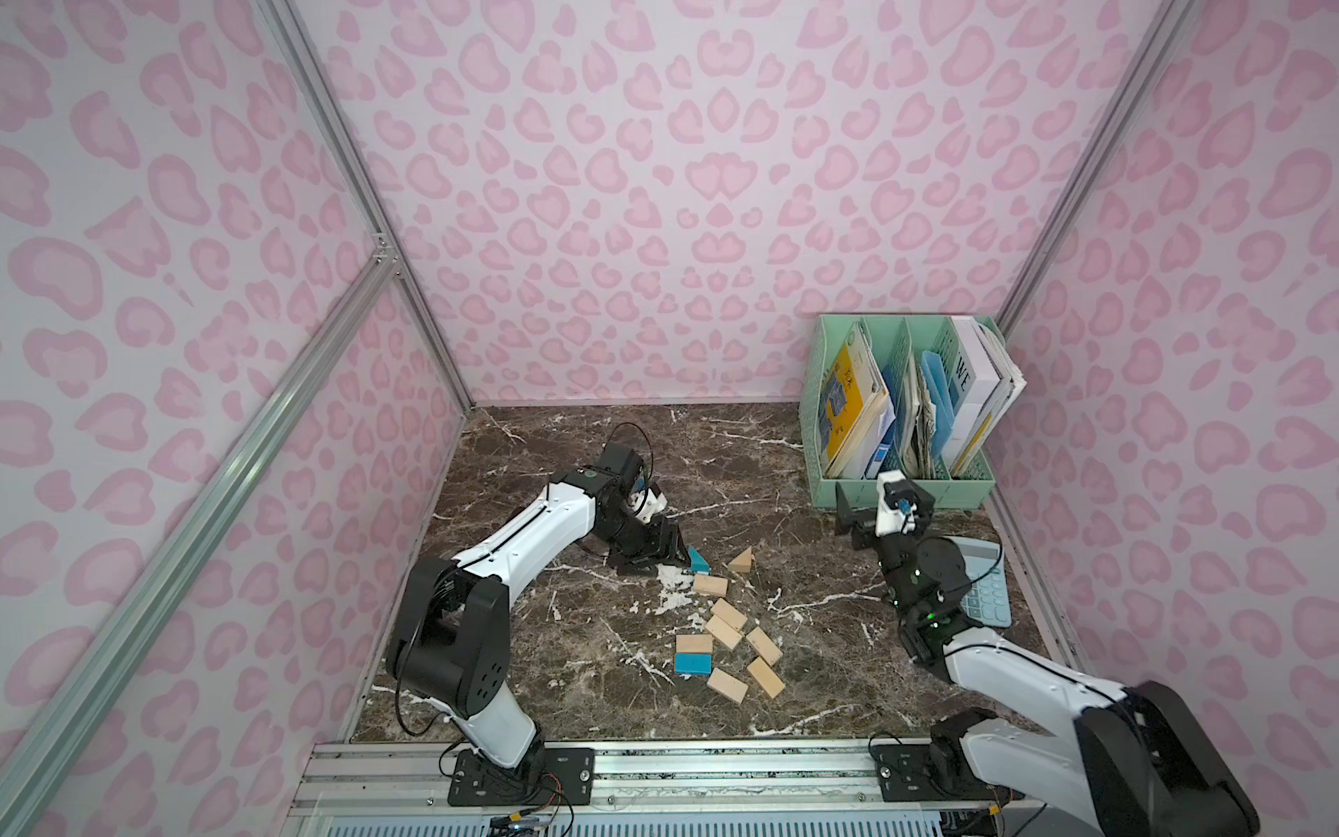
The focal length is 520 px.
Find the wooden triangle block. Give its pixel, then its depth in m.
(741, 564), 0.955 m
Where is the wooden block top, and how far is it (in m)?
(703, 584), 0.934 m
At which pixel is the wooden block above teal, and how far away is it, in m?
(685, 644), 0.865 m
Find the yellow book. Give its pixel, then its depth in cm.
(852, 388), 98.6 cm
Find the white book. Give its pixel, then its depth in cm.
(999, 383), 89.8 cm
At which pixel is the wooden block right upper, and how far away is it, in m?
(760, 640), 0.869 m
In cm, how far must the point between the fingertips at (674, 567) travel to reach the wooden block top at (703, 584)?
11.2
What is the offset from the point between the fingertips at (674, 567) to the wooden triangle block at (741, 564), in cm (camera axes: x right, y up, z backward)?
12.1, -2.0, -10.6
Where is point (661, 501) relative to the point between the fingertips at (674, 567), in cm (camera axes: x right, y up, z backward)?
-2.1, 10.7, -1.0
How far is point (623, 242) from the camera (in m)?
0.98
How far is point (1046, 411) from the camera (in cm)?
101.2
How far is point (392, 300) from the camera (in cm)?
99.1
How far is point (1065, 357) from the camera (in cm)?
96.1
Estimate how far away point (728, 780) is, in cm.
76.0
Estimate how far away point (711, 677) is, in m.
0.83
